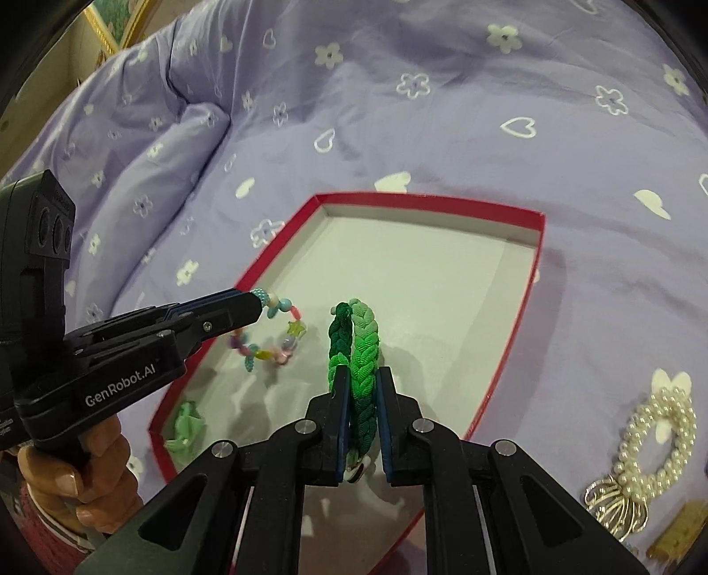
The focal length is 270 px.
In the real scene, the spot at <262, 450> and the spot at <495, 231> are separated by 7 inches, point to point.
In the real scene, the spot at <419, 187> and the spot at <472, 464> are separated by 9 inches, point to point.
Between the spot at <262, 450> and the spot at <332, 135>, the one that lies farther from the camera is the spot at <332, 135>.
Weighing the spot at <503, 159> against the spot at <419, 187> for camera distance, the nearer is the spot at <503, 159>.
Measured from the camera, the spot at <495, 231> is 7 inches away.
